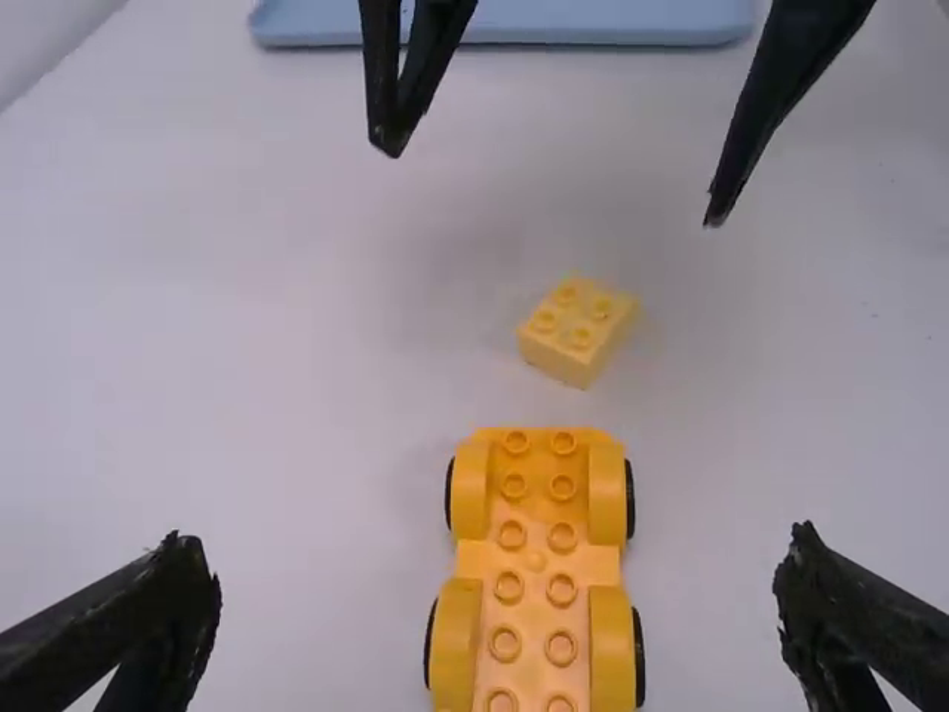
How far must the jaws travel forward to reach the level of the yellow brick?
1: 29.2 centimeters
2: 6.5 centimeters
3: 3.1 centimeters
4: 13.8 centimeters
4: 13.8 centimeters
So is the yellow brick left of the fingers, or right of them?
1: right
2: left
1: right
